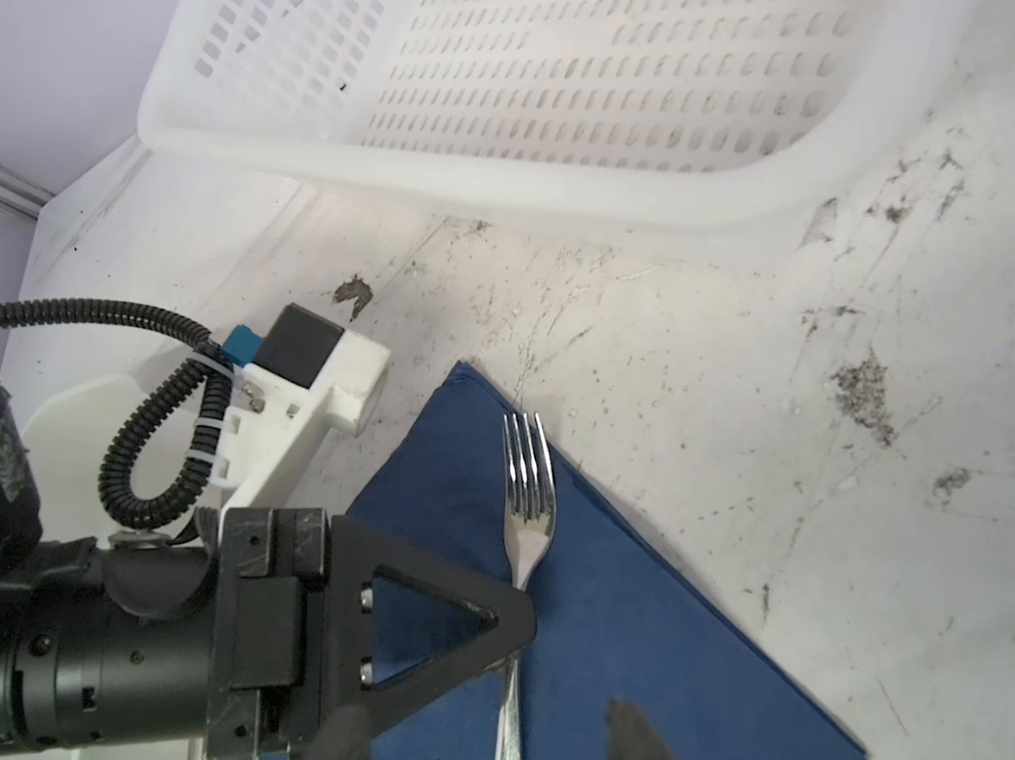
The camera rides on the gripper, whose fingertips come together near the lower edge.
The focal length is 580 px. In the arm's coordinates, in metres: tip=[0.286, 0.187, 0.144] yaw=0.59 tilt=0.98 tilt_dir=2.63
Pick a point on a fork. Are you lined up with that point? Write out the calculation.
Fork: at (531, 489)
Going straight down, the gripper lands at: (688, 683)
Offset right in the image ≈ -0.055 m
Offset up in the image ≈ 0.068 m
Image right, in the arm's axes = (cos(yaw), sin(yaw)) = (cos(0.59), sin(0.59)) = (0.831, 0.556)
Image up, in the arm's axes = (-sin(yaw), cos(yaw)) = (-0.556, 0.831)
Move = offset right × image right + offset up × image up = -0.055 × (0.831, 0.556) + 0.068 × (-0.556, 0.831) = (-0.084, 0.026) m
Target = tip + move = (0.286, 0.187) + (-0.084, 0.026) = (0.202, 0.213) m
Distance to move = √((-0.084)² + 0.026²) = 0.088 m
Lined up (within 0.02 m)? 0.088 ≥ 0.02, so no
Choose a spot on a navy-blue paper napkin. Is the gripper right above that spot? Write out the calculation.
Navy-blue paper napkin: at (635, 639)
Going straight down, the gripper lands at: (688, 683)
Offset right in the image ≈ -0.016 m
Offset up in the image ≈ 0.013 m
Image right, in the arm's axes = (cos(yaw), sin(yaw)) = (cos(0.59), sin(0.59)) = (0.831, 0.556)
Image up, in the arm's axes = (-sin(yaw), cos(yaw)) = (-0.556, 0.831)
Move = offset right × image right + offset up × image up = -0.016 × (0.831, 0.556) + 0.013 × (-0.556, 0.831) = (-0.021, 0.002) m
Target = tip + move = (0.286, 0.187) + (-0.021, 0.002) = (0.265, 0.189) m
Distance to move = √((-0.021)² + 0.002²) = 0.021 m
Lined up (within 0.02 m)? 0.021 ≥ 0.02, so no
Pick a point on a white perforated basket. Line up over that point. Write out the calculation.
White perforated basket: at (698, 51)
Going straight down, the gripper lands at: (688, 683)
Offset right in the image ≈ 0.039 m
Offset up in the image ≈ 0.234 m
Image right, in the arm's axes = (cos(yaw), sin(yaw)) = (cos(0.59), sin(0.59)) = (0.831, 0.556)
Image up, in the arm's axes = (-sin(yaw), cos(yaw)) = (-0.556, 0.831)
Move = offset right × image right + offset up × image up = 0.039 × (0.831, 0.556) + 0.234 × (-0.556, 0.831) = (-0.098, 0.216) m
Target = tip + move = (0.286, 0.187) + (-0.098, 0.216) = (0.188, 0.403) m
Distance to move = √((-0.098)² + 0.216²) = 0.237 m
Lined up before the move (within 0.02 m)? 0.237 ≥ 0.02, so no
